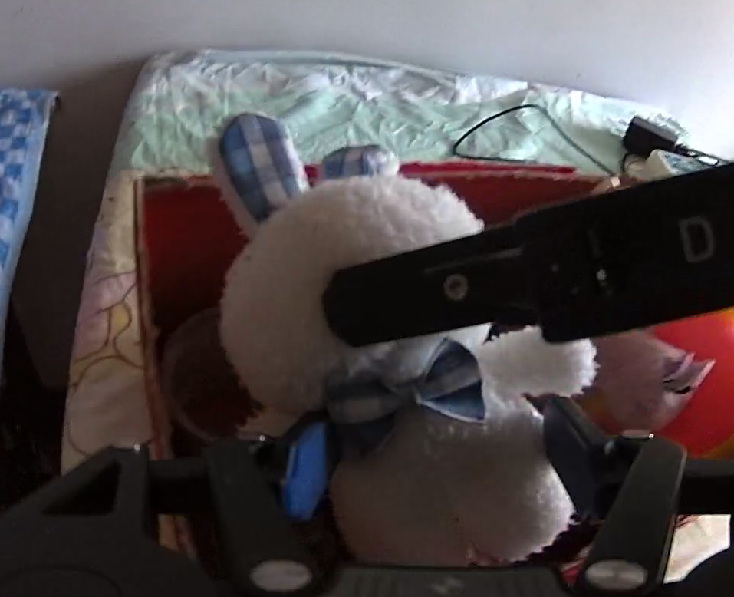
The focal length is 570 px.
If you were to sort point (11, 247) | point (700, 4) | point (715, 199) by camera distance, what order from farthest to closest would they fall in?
point (700, 4) → point (11, 247) → point (715, 199)

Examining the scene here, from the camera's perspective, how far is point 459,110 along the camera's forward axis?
618 millimetres

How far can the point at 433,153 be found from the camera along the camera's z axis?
0.547 metres

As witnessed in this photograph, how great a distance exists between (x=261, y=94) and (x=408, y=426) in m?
0.483

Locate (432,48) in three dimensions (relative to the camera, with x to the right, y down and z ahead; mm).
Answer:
(75, -308, 660)

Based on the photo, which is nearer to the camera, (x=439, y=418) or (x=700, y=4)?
(x=439, y=418)

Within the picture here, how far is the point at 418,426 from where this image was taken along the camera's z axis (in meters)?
0.149

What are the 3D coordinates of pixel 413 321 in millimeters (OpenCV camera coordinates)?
(10, 5, 123)

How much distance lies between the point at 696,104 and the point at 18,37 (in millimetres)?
1000

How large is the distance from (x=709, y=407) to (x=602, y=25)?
0.638 meters

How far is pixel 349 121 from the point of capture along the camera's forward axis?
55.2 cm

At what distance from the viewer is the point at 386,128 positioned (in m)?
0.560

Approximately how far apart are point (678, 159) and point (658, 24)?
239mm

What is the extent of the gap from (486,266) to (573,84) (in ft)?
2.448

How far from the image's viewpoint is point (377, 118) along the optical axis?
0.570m

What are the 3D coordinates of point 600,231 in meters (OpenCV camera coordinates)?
(0.034, -0.010, 0.079)

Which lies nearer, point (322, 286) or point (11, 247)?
point (322, 286)

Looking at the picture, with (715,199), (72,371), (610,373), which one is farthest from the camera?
(72,371)

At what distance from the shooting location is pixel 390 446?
0.151 metres

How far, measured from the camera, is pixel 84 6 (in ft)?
1.697

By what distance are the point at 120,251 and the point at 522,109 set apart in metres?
0.490

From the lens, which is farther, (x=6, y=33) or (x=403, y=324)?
(x=6, y=33)

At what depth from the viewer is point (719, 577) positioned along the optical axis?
53 millimetres
